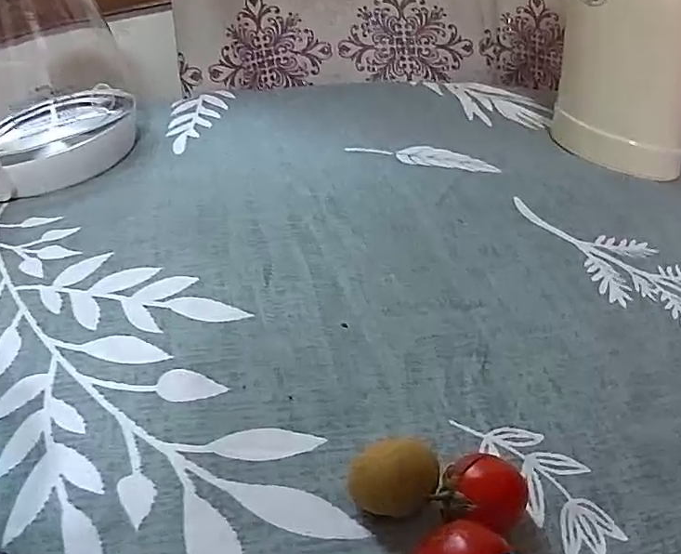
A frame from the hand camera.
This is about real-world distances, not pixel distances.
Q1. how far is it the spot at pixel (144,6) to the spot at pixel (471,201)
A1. 449 millimeters

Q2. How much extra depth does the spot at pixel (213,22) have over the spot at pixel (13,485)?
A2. 365 millimeters

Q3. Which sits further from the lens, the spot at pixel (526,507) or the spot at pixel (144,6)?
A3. the spot at pixel (144,6)

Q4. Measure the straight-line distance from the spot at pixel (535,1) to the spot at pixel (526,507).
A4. 639 millimeters

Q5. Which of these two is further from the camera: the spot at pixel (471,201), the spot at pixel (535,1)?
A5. the spot at pixel (535,1)

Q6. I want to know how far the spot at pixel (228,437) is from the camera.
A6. 200 millimeters

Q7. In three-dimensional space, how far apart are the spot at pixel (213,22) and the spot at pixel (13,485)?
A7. 500 millimeters

